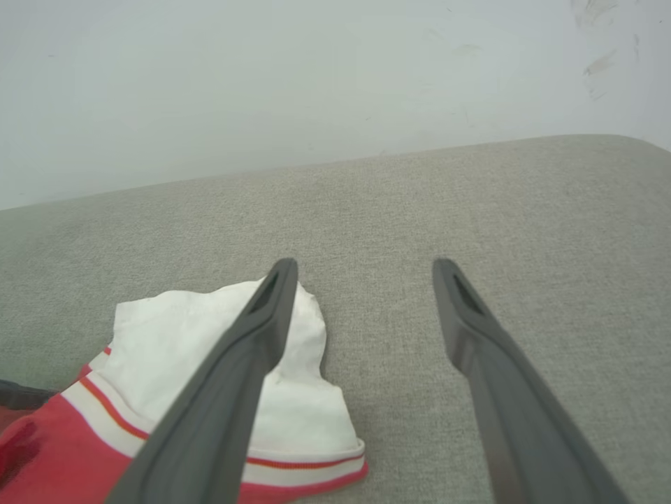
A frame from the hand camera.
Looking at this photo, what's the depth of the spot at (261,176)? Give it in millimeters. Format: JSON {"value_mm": 440}
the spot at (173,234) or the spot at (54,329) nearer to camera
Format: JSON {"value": "spot at (54,329)"}
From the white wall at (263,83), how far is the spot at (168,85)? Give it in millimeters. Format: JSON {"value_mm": 161}
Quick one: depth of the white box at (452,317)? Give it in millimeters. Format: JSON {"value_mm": null}
